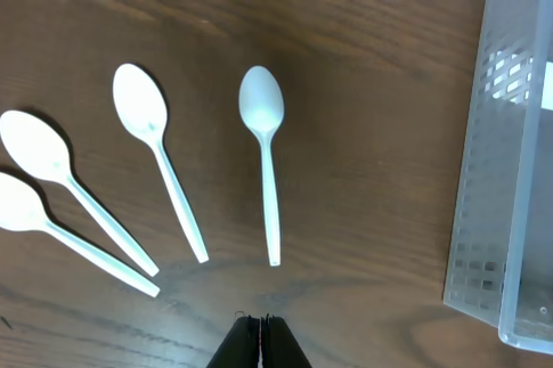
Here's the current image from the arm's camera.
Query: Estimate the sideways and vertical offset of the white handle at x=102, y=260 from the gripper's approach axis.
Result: 121 millimetres left and 95 millimetres down
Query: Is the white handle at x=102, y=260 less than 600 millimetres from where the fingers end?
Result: Yes
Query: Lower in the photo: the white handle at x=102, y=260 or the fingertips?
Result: The fingertips
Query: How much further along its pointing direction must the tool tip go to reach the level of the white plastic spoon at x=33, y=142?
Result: 211 millimetres
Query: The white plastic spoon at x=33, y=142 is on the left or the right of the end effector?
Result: Left
